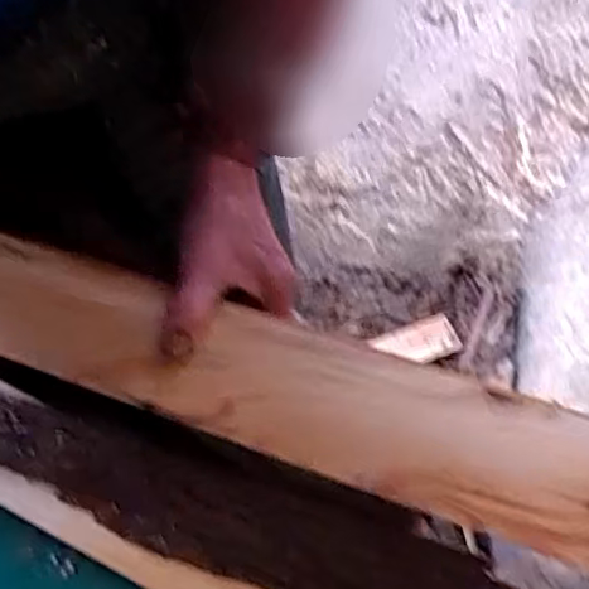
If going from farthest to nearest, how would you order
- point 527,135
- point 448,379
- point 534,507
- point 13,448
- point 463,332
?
point 527,135, point 463,332, point 13,448, point 448,379, point 534,507

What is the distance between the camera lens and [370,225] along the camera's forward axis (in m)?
1.476

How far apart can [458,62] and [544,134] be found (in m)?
0.263

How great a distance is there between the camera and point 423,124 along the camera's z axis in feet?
5.204

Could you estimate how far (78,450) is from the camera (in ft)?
1.353

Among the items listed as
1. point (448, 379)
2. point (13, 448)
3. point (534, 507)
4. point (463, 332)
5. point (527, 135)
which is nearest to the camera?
point (534, 507)

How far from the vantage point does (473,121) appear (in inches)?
61.87

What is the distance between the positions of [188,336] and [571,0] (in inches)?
63.66

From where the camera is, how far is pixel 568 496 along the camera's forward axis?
0.347m

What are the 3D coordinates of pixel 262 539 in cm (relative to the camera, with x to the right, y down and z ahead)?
(-1.8, 13.8, 39.3)

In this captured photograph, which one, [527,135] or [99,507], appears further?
[527,135]

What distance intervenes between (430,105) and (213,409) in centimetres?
134.4

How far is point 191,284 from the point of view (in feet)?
1.352

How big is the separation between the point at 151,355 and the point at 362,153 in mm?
1202

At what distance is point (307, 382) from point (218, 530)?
9.9cm

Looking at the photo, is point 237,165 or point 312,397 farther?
point 237,165

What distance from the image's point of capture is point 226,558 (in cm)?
39.6

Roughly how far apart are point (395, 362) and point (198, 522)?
0.145 m

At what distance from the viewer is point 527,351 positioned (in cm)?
115.7

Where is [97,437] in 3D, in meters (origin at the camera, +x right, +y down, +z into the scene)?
(-0.115, 0.084, 0.411)

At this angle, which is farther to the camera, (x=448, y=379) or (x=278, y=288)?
(x=278, y=288)

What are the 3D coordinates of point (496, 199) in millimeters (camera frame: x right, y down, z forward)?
(411, -190, 1472)

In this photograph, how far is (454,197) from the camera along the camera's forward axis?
149.1cm
